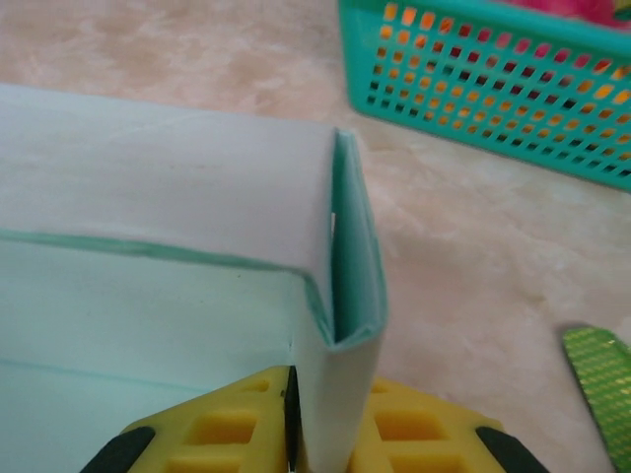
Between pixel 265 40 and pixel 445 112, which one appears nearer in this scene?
pixel 445 112

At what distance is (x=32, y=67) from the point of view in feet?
0.96

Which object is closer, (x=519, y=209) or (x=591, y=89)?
(x=591, y=89)

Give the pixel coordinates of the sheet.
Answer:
[148, 197]

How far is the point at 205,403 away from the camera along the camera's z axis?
7.2cm

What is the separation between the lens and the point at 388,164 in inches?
10.63

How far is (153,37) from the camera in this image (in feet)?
1.10

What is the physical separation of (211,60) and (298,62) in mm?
73

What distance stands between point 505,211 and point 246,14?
0.30 meters

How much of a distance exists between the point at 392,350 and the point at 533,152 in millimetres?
182

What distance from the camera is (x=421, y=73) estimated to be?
0.799 feet

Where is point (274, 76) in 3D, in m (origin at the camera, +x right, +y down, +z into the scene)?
(-0.034, -0.135, 0.318)

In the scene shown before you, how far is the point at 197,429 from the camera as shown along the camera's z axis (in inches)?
2.60

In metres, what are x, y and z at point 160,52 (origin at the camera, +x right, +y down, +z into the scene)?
(-0.130, -0.158, 0.322)

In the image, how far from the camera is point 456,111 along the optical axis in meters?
0.26

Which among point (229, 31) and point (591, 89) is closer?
point (591, 89)

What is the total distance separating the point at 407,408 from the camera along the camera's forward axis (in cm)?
7.0

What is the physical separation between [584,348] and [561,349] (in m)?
0.01
